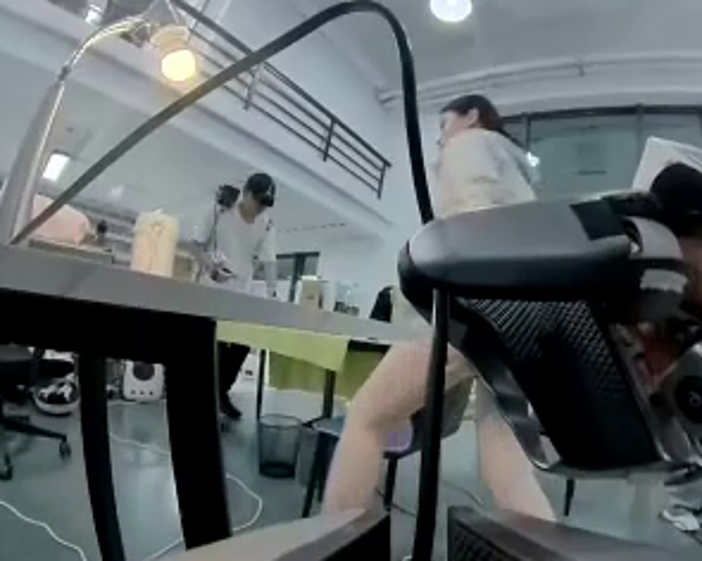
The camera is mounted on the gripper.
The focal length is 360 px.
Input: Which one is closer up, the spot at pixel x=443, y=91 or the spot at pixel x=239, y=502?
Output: The spot at pixel x=239, y=502
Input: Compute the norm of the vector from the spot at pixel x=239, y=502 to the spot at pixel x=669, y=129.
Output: 18.8 feet
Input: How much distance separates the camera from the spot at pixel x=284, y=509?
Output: 4.2 feet
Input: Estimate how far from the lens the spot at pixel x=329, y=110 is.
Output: 15.3 feet
